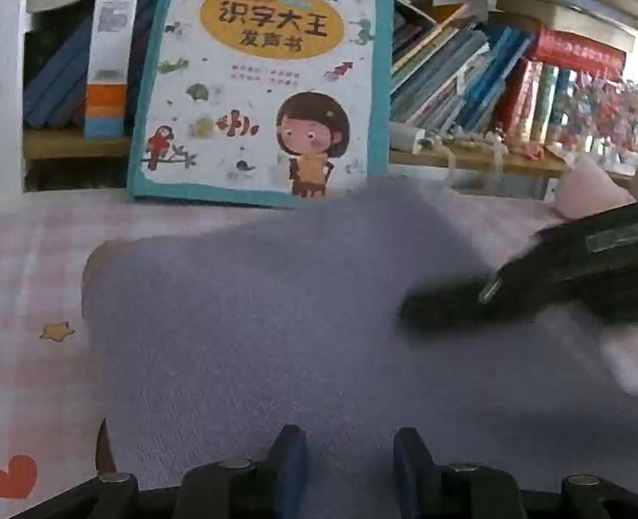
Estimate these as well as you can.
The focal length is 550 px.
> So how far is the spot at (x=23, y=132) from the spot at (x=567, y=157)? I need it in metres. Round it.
About 0.74 m
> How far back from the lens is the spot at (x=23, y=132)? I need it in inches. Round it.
About 20 in
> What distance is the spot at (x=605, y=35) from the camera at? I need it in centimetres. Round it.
About 75 cm
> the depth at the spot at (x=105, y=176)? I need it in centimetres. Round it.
About 54 cm
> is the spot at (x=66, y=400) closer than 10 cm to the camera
Nope
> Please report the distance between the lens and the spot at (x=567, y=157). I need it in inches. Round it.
About 31 in
